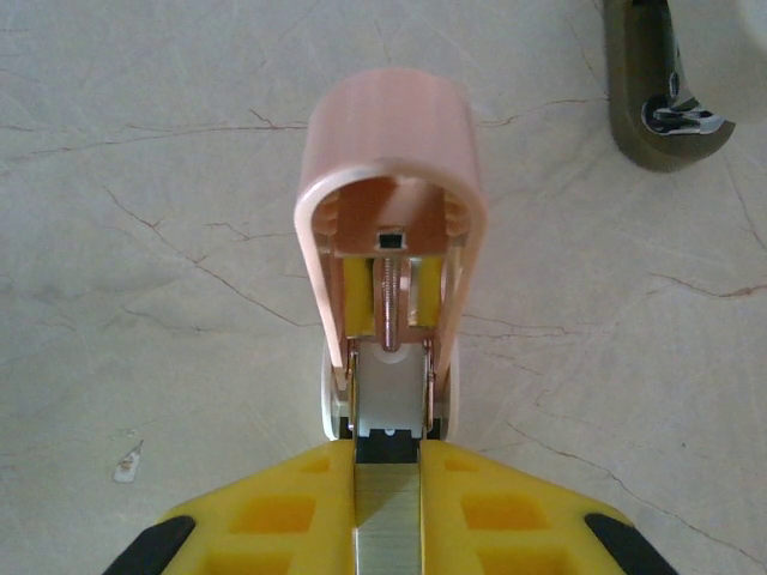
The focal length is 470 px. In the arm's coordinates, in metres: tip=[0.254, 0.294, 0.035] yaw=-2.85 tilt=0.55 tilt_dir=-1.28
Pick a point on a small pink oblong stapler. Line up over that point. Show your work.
Small pink oblong stapler: at (390, 156)
Spot straight below the gripper: (385, 466)
Error right in the picture ≈ 0.000 m
Error up in the picture ≈ 0.046 m
Picture right, in the arm's axes = (cos(yaw), sin(yaw)) = (cos(-2.85), sin(-2.85)) = (-0.958, -0.287)
Picture up, in the arm's axes = (-sin(yaw), cos(yaw)) = (0.287, -0.958)
Move = error right × picture right + error up × picture up = 0.000 × (-0.958, -0.287) + 0.046 × (0.287, -0.958) = (0.013, -0.044) m
Target = tip + move = (0.254, 0.294) + (0.013, -0.044) = (0.267, 0.250) m
Length of the move = √(0.013² + (-0.044)²) = 0.046 m
Lined up to begin with (within 0.02 m)? 0.046 ≥ 0.02, so no
